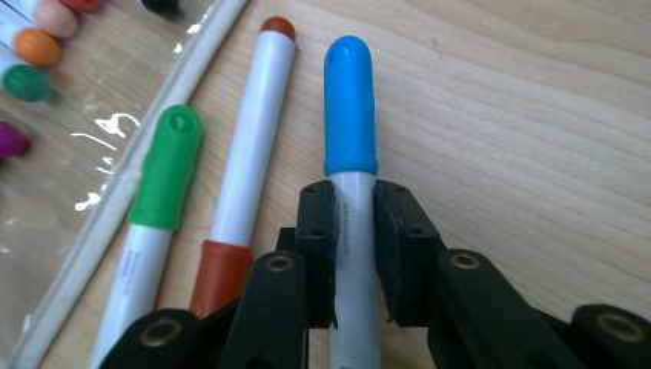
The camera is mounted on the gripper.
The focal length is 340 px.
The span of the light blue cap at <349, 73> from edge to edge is 1.4 cm.
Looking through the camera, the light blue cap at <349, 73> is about 9.5 cm away.
